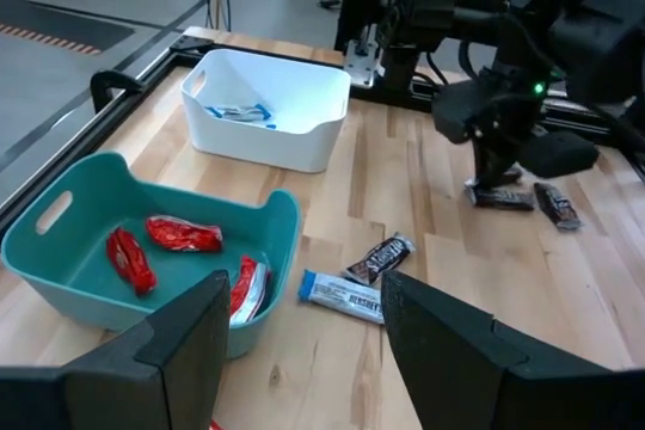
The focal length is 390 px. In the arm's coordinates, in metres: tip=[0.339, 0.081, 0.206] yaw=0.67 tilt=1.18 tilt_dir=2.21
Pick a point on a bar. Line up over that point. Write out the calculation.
Bar: pixel (502, 197)
Going straight down, the gripper lands: below the image
Gap right in the image ≈ 0.283 m
Gap up in the image ≈ 0.293 m
Image right, in the arm's axes = (cos(yaw), sin(yaw)) = (cos(0.67), sin(0.67)) = (0.784, 0.621)
Image up, in the arm's axes = (-sin(yaw), cos(yaw)) = (-0.621, 0.784)
Move = gap right × image right + gap up × image up = 0.283 × (0.784, 0.621) + 0.293 × (-0.621, 0.784) = (0.040, 0.405) m
New position = tip + move = (0.339, 0.081) + (0.040, 0.405) = (0.379, 0.486) m
Length of the move = √(0.040² + 0.405²) = 0.407 m
Lined up before moving (within 0.02 m)? 0.407 ≥ 0.02, so no
